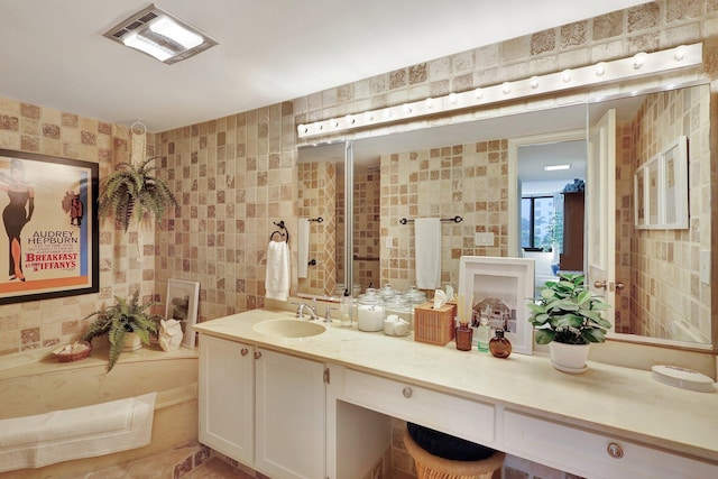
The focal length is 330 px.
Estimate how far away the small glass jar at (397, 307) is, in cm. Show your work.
Opposite edges: (394, 290), (410, 329)
Actual size ~ 24.3 cm
Size in pixels = sqrt((410 - 394)**2 + (329 - 290)**2) = 42 px
Depth = focal length * actual size / size in pixels = 330 * 24.3 / 42 = 190.9 cm
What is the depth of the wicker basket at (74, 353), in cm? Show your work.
Opposite edges: (52, 356), (91, 348)
Actual size ~ 27.9 cm
Size in pixels = sqrt((91 - 52)**2 + (356 - 348)**2) = 40 px
Depth = focal length * actual size / size in pixels = 330 * 27.9 / 40 = 230.2 cm
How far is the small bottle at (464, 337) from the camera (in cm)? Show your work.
Opposite edges: (464, 321), (462, 351)
Actual size ~ 13.3 cm
Size in pixels = sqrt((464 - 462)**2 + (351 - 321)**2) = 30 px
Depth = focal length * actual size / size in pixels = 330 * 13.3 / 30 = 146.3 cm
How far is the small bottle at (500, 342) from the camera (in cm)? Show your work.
Opposite edges: (500, 329), (500, 358)
Actual size ~ 12.5 cm
Size in pixels = 358 - 329 = 29 px
Depth = focal length * actual size / size in pixels = 330 * 12.5 / 29 = 142.2 cm
